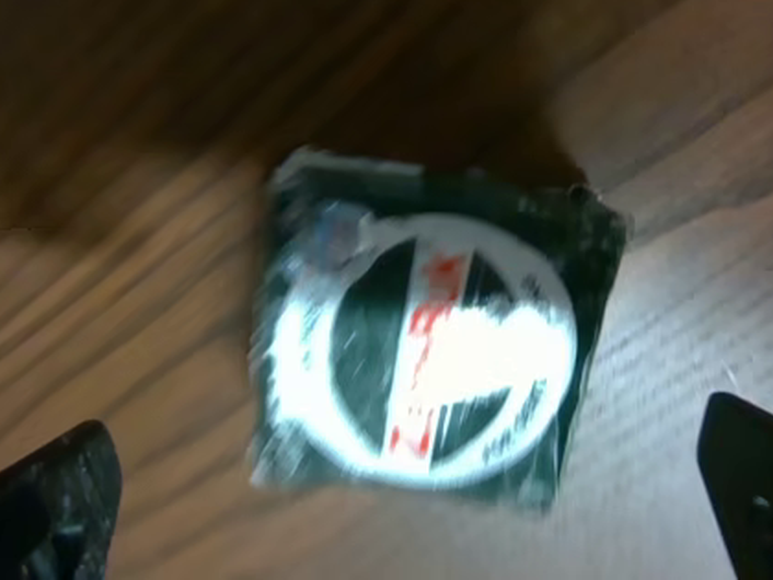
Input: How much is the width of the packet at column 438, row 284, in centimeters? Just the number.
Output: 6.2
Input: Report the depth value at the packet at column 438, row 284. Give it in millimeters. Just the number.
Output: 104
